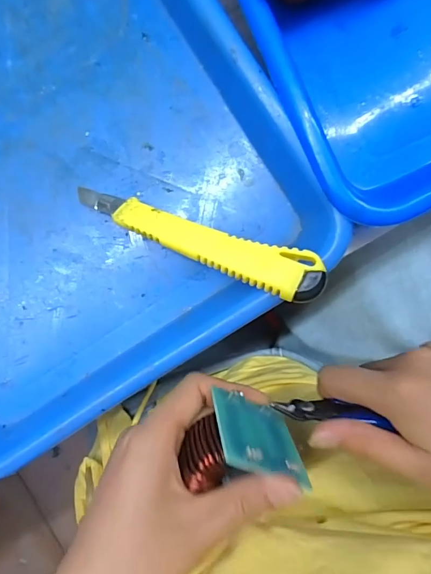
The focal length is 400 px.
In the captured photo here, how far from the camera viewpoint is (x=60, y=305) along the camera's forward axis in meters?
0.23

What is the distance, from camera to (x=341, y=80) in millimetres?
212

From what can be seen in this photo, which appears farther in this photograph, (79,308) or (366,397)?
(79,308)

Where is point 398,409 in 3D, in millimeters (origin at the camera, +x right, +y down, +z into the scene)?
(84, 56, 184)

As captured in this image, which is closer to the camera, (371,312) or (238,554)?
(238,554)

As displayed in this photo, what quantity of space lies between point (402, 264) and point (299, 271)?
140 millimetres

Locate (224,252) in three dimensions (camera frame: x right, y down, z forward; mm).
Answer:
(4, -17, 194)

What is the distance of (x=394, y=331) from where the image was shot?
0.29 meters

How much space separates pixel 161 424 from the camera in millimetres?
182

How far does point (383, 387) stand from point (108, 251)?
0.16 metres

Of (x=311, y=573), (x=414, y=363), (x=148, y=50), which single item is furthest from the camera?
(x=148, y=50)

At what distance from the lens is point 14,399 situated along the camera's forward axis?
0.23 meters

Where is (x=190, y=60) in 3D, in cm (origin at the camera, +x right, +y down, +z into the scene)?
(-1.4, -12.4, 21.5)

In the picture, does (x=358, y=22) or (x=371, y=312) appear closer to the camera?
(x=358, y=22)

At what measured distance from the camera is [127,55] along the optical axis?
218mm

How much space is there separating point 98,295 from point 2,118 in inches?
4.54

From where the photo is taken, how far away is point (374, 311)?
29.8 cm

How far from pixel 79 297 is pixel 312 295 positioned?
13.0 cm

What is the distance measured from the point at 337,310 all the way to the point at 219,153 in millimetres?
172

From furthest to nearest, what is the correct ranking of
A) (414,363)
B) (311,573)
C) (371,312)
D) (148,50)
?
(371,312) → (148,50) → (414,363) → (311,573)

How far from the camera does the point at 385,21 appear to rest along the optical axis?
0.690 feet

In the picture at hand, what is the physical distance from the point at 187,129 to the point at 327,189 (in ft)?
0.28

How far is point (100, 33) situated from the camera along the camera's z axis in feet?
0.71
